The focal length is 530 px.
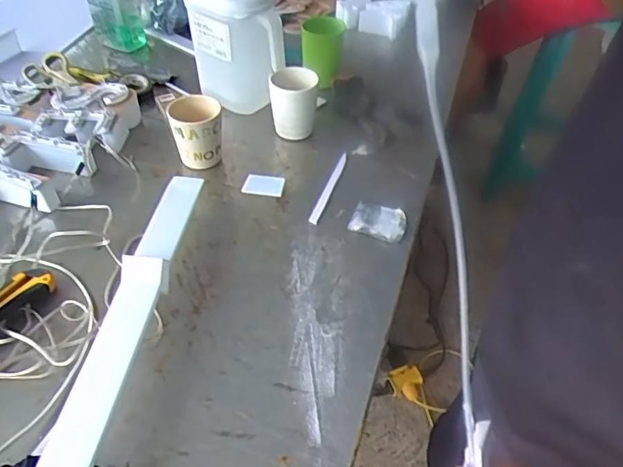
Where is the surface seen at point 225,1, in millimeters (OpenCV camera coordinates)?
(-127, -343, 789)

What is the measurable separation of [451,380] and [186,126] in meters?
1.02

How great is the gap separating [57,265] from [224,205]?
8.71 inches

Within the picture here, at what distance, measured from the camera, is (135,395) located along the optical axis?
20.82 inches

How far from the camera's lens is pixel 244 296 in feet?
2.05

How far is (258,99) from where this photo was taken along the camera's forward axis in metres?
0.91

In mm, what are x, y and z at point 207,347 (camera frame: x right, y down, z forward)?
(-111, 122, 573)

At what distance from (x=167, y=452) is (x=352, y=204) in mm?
391

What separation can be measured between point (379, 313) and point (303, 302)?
87mm

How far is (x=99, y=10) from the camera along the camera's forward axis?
3.544ft

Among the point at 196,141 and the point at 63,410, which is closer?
the point at 63,410

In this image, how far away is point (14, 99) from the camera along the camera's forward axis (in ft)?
2.83

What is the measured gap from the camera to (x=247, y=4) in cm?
77.9

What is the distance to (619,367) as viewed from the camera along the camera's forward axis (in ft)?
0.88

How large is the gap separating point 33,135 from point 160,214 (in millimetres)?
240

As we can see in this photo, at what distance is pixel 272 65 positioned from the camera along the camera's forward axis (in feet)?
2.79

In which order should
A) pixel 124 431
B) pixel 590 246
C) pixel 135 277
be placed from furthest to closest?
pixel 135 277 → pixel 124 431 → pixel 590 246

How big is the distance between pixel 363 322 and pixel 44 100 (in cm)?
64.0

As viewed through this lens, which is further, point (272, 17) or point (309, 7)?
point (309, 7)

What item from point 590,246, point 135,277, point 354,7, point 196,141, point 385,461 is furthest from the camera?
point 385,461

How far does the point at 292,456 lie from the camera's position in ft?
1.60

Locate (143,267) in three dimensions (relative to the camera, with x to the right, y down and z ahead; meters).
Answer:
(-0.184, 0.037, 0.585)
